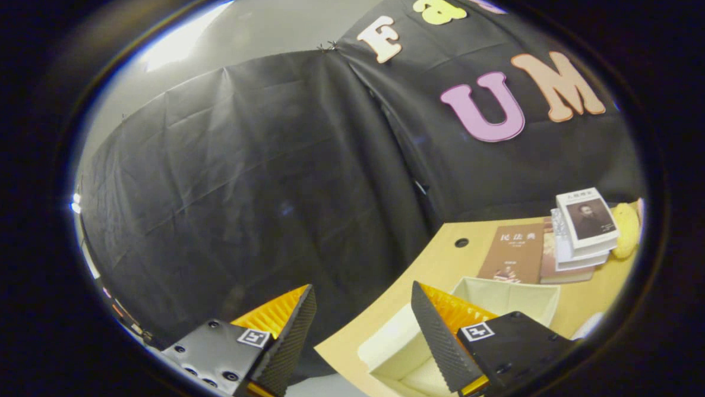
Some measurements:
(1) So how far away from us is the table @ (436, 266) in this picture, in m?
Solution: Around 0.586 m.
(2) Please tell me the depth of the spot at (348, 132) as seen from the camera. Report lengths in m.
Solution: Around 0.850 m.
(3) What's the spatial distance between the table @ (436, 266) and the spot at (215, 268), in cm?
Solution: Around 77.7 cm.
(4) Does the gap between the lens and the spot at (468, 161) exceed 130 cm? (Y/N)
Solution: N.
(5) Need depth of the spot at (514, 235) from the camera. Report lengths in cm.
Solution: Around 43.4 cm.
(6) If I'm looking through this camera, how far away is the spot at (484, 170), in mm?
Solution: Around 698 mm.
